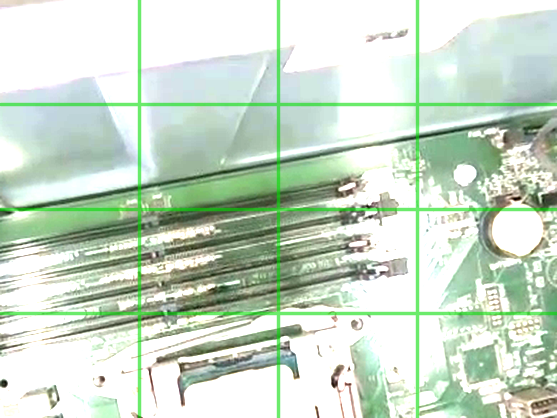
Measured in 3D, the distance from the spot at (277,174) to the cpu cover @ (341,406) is 8.5 cm.
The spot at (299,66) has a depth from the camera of 10.1 cm.
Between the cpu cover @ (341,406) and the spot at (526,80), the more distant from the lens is the cpu cover @ (341,406).
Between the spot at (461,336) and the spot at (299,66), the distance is 14.9 cm.
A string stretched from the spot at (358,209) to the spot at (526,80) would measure 6.7 cm.
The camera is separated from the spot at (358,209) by 20.1 cm.
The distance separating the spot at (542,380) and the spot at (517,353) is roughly 1.5 cm.
